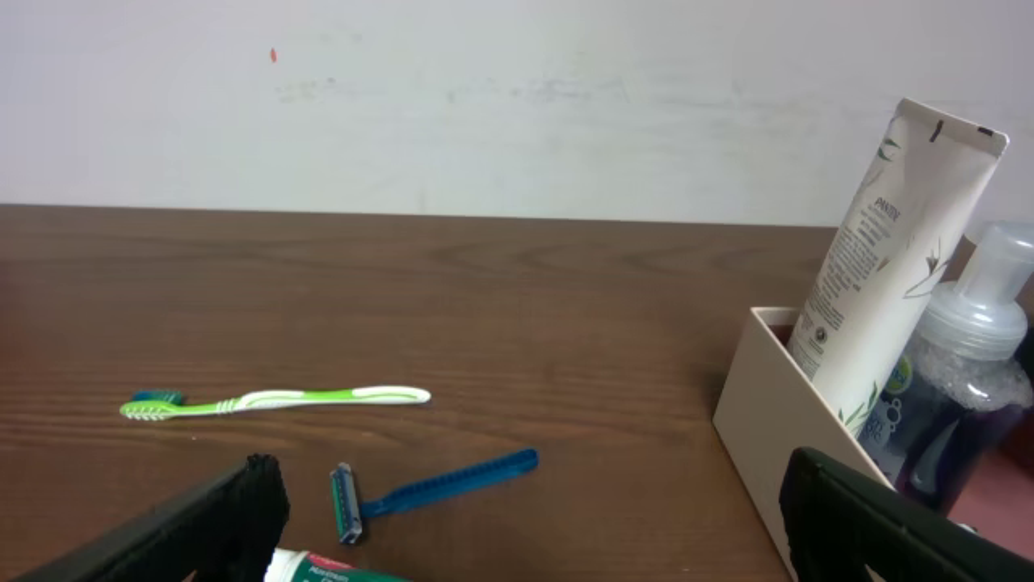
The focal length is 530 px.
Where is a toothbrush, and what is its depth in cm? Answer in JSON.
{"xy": [159, 404], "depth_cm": 33.0}
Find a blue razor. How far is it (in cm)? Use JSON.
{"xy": [425, 492], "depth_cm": 28.9}
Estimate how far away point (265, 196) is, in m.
0.594
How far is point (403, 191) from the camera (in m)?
0.601
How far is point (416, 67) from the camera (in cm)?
53.3
